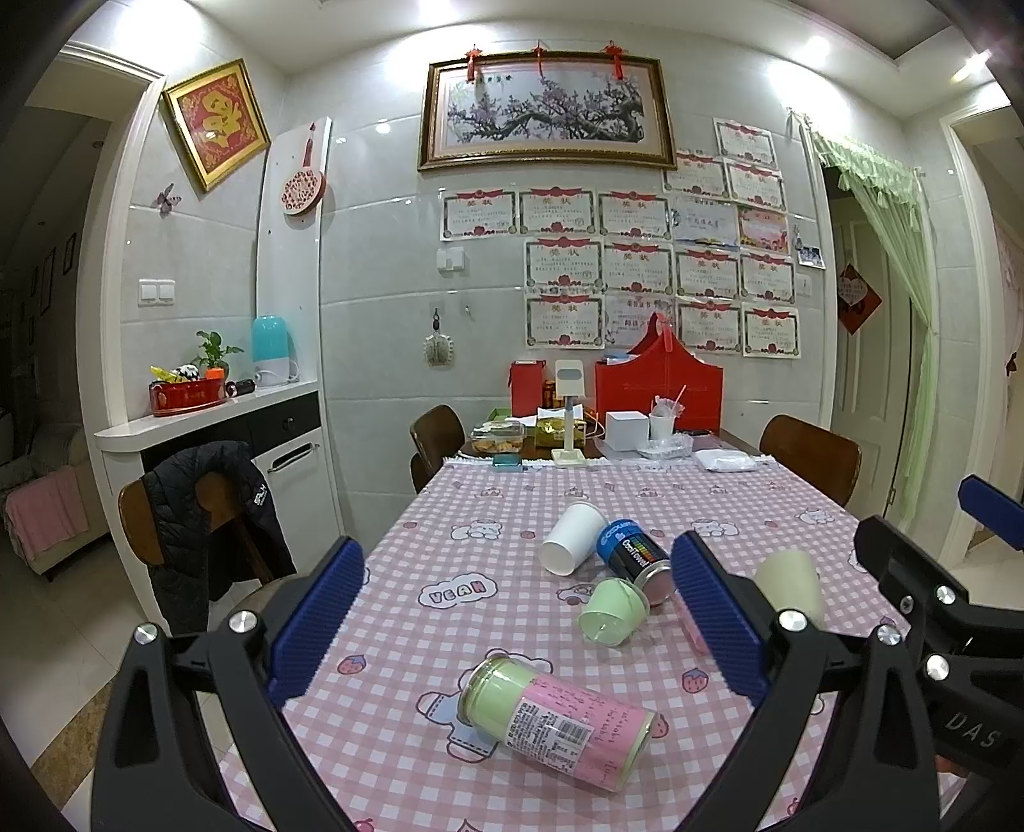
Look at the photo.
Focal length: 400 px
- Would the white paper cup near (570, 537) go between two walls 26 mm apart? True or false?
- False
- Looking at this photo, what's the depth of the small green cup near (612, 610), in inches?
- It's 13.0 in away.
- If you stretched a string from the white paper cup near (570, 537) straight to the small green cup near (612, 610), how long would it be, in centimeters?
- That's roughly 14.4 cm.
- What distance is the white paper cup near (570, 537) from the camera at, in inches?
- 18.4 in.
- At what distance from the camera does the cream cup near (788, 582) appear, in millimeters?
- About 300 mm from the camera.
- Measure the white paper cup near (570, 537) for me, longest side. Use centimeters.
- Roughly 10.4 cm.
